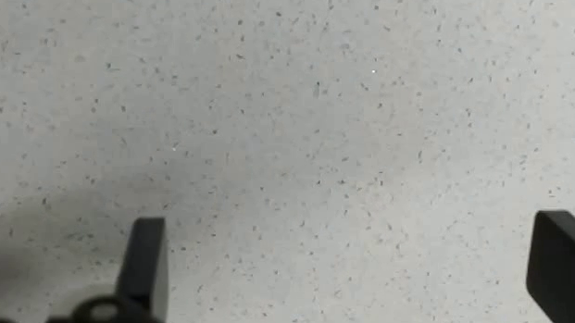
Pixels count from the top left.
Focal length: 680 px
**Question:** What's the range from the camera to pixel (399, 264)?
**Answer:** 15.6 in

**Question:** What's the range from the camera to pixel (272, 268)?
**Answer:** 14.5 in

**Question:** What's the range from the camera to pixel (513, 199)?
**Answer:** 15.7 in

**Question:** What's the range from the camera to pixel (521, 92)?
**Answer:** 14.4 in

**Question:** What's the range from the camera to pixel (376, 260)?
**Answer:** 15.3 in

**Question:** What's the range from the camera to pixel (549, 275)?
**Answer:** 6.2 in

